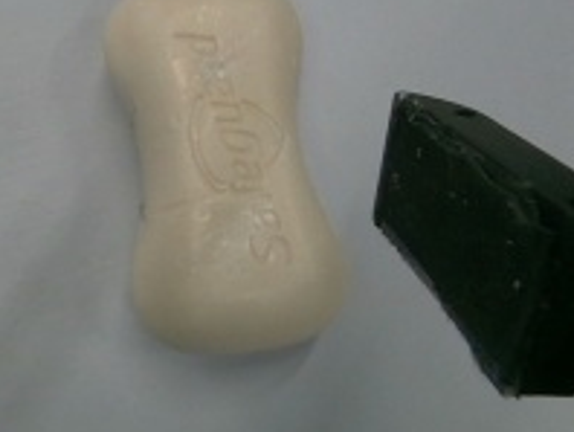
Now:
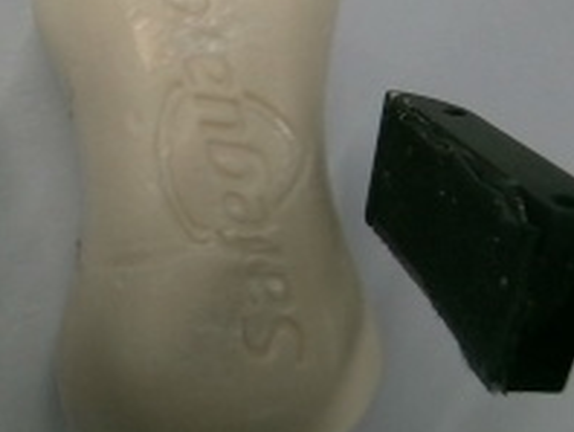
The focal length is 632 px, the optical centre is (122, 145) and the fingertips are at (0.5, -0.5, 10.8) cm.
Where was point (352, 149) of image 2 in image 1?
[335, 147]
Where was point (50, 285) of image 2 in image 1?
[120, 246]
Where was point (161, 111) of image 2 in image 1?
[192, 113]
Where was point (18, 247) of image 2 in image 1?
[98, 221]
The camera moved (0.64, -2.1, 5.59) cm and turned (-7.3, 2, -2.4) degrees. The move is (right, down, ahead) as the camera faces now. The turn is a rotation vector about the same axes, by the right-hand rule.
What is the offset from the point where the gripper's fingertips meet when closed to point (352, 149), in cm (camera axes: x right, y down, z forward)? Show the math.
In image 1: (335, 147)
Lens distortion: small
Without the rotation = (335, 147) rotated by (7.3, -2, 2.4) degrees = (313, 75)
Disparity in y = 75 - 149 = -74 px
Pixels from centre = 75 - 145 = -70 px
Depth = (focal length * move down - pixels from centre * move ahead) / disparity = (632 * (-2.1) - (-70) * 5.59) / (-74) = (-1327.2 - (-391.3)) / (-74) = -935.9 / (-74) = 12.6 cm
Right of the camera = (x - centre x) * depth / focal length = (352 - 122) * 12.6 / 632 = 4.6 cm
Down from the camera = (y - centre y) * depth / focal length = (149 - 145) * 12.6 / 632 = 0.1 cm
Offset = (right, down, depth) - fingertips = (4.6, 0.1, 12.6) - (0.5, -0.5, 10.8) = (4.1, 0.6, 1.8) cm
If I closed now, would that point be between the fingertips? no
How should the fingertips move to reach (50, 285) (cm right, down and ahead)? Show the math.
In image 1: (120, 246)
Lens distortion: small
Without the rotation = (120, 246) rotated by (7.3, -2, 2.4) degrees = (96, 164)
Disparity in y = 164 - 285 = -121 px
Pixels from centre = 164 - 145 = 19 px
Depth = (focal length * move down - pixels from centre * move ahead) / disparity = (632 * (-2.1) - 19 * 5.59) / (-121) = (-1327.2 - 106.21) / (-121) = -1433.41 / (-121) = 11.8 cm
Right of the camera = (x - centre x) * depth / focal length = (50 - 122) * 11.8 / 632 = -1.3 cm
Down from the camera = (y - centre y) * depth / focal length = (285 - 145) * 11.8 / 632 = 2.6 cm
Offset = (right, down, depth) - fingertips = (-1.3, 2.6, 11.8) - (0.5, -0.5, 10.8) = (-1.8, 3.1, 1.0) cm
If I closed now, would that point be between the fingertips? no
